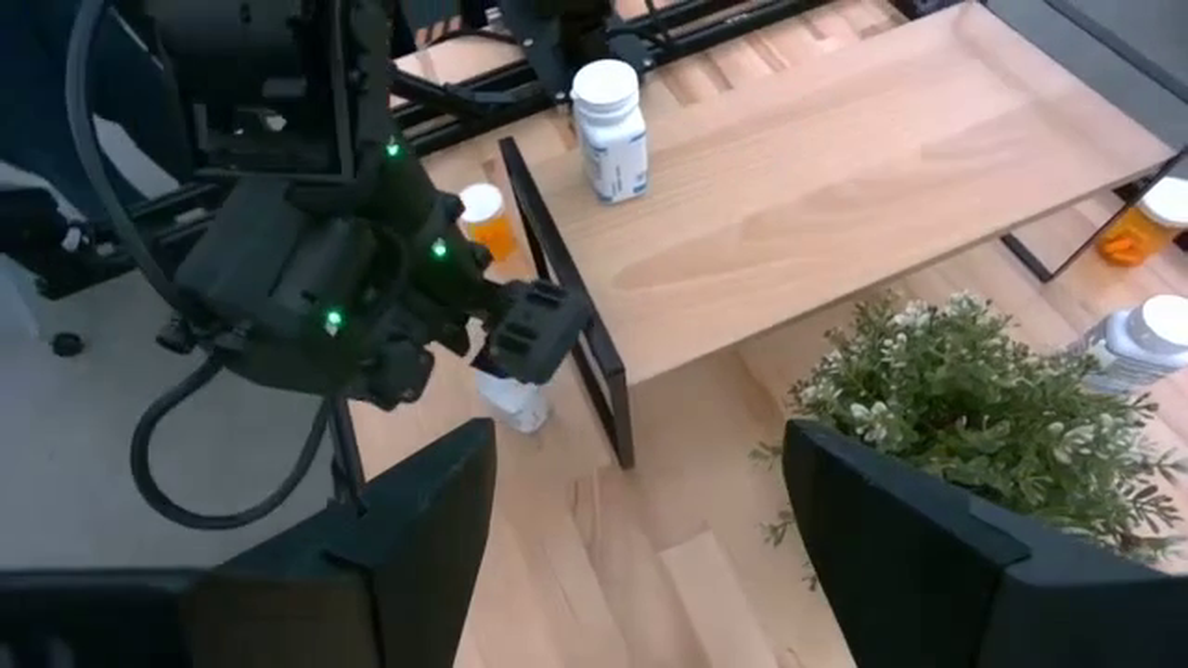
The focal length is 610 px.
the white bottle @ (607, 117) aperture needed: 4.2cm
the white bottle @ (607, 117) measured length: 9.0cm
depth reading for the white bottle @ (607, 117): 36.5cm
